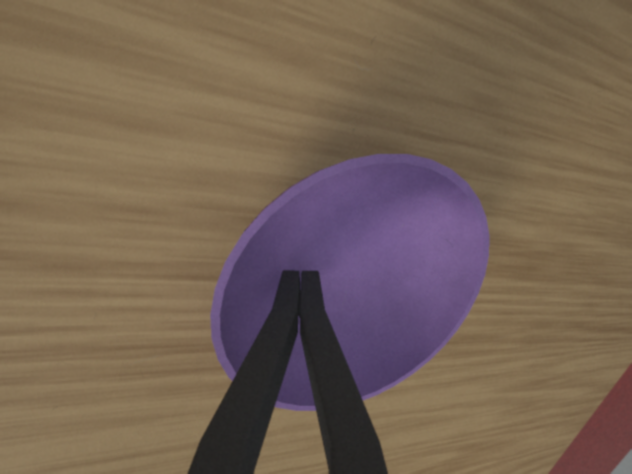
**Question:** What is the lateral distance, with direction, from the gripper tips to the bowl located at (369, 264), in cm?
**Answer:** Right 3.1 cm

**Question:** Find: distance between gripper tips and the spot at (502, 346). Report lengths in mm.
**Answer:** 172 mm

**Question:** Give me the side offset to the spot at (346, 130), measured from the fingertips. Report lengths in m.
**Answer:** Right 0.018 m

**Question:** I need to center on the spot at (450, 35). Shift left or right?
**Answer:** Right

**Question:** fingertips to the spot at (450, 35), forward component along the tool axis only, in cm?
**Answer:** 3.9 cm

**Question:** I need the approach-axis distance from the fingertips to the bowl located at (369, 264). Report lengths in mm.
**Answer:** 17 mm

